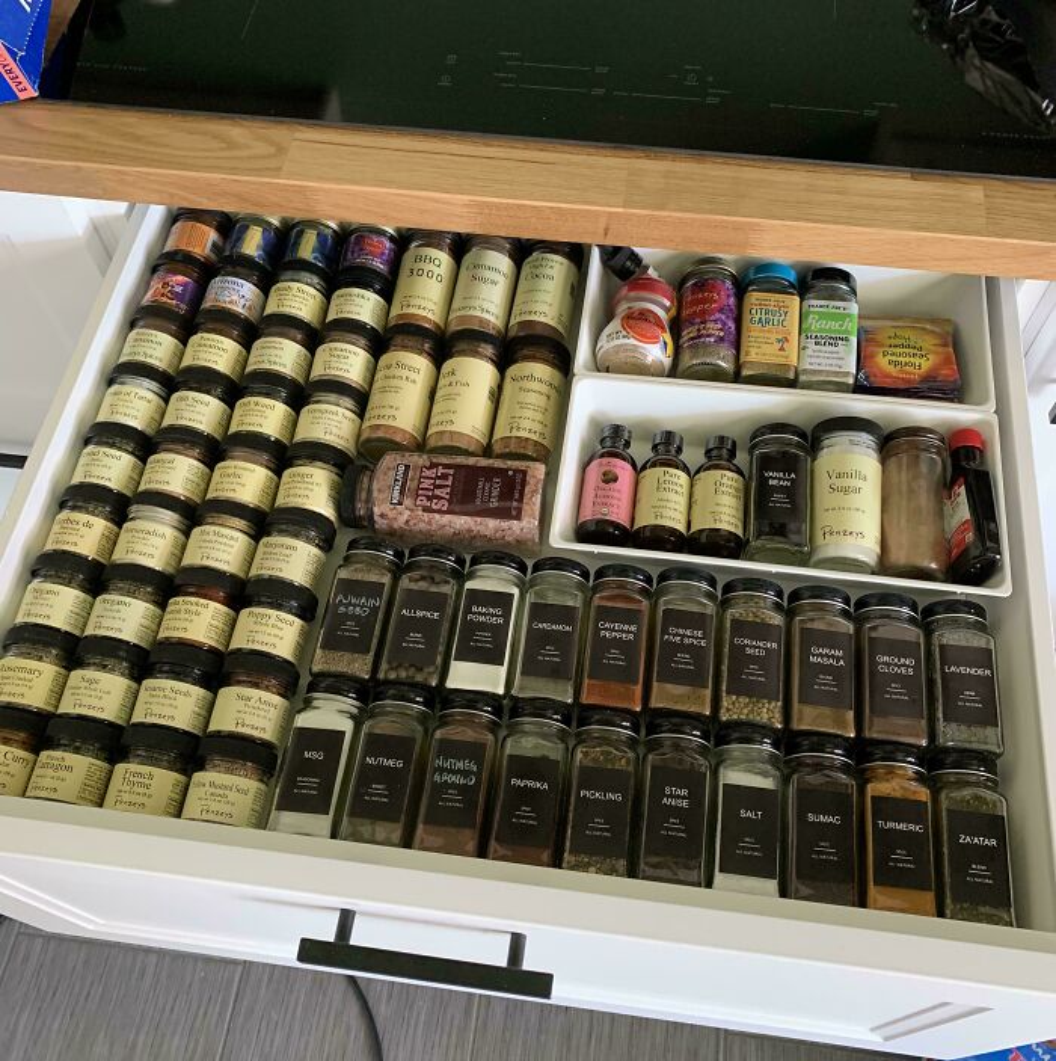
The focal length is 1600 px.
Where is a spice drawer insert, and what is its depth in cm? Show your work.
Position in the image: (871, 305)
Opposite edges: (584, 299), (988, 335)
Size in pixels = sqrt((988 - 584)^2 + (335 - 299)^2) = 406 px
Physical size ≈ 30.8 cm
Distance = focal length * physical size / size in pixels = 1600 * 30.8 / 406 = 121.4 cm
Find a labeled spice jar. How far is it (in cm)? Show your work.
Position in the image: (447, 500)
Opposite edges: (341, 494), (542, 504)
Size in pixels = sqrt((542 - 341)^2 + (504 - 494)^2) = 201 px
Physical size ≈ 14.3 cm
Distance = focal length * physical size / size in pixels = 1600 * 14.3 / 201 = 113.8 cm
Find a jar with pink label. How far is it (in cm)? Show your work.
Position in the image: (608, 491)
Opposite edges: (601, 544), (617, 424)
Size in pixels = sqrt((617 - 601)^2 + (544 - 424)^2) = 121 px
Physical size ≈ 8.6 cm
Distance = focal length * physical size / size in pixels = 1600 * 8.6 / 121 = 113.7 cm
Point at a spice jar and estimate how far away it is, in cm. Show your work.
Position in the image: (673, 802)
Opposite edges: (672, 883), (676, 717)
Size in pixels = sqrt((676 - 672)^2 + (883 - 717)^2) = 166 px
Physical size ≈ 10.7 cm
Distance = focal length * physical size / size in pixels = 1600 * 10.7 / 166 = 103.1 cm
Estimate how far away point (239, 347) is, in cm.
120.4
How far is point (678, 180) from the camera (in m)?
1.086
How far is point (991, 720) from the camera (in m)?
1.051
